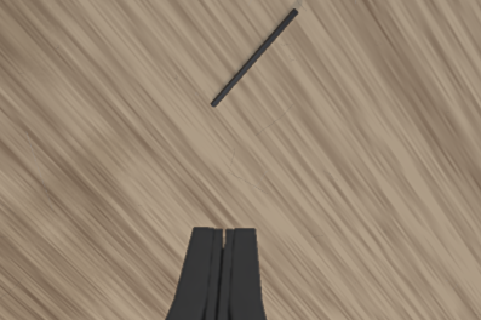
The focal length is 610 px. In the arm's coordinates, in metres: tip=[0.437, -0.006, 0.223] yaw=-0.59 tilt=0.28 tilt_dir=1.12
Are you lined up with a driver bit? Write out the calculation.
Driver bit: pixel (255, 57)
Where the gripper would land: (263, 52)
Offset right in the picture ≈ -0.005 m
Offset up in the picture ≈ -0.002 m
Picture right, in the arm's axes = (cos(yaw), sin(yaw)) = (cos(-0.59), sin(-0.59)) = (0.831, -0.556)
Picture up, in the arm's axes = (-sin(yaw), cos(yaw)) = (0.556, 0.831)
Move = offset right × picture right + offset up × picture up = -0.005 × (0.831, -0.556) + (-0.002) × (0.556, 0.831) = (-0.005, 0.001) m
New position = tip + move = (0.437, -0.006) + (-0.005, 0.001) = (0.432, -0.005) m
Length of the move = √((-0.005)² + 0.001²) = 0.005 m
Lined up (within 0.02 m)? 0.005 < 0.02, so yes
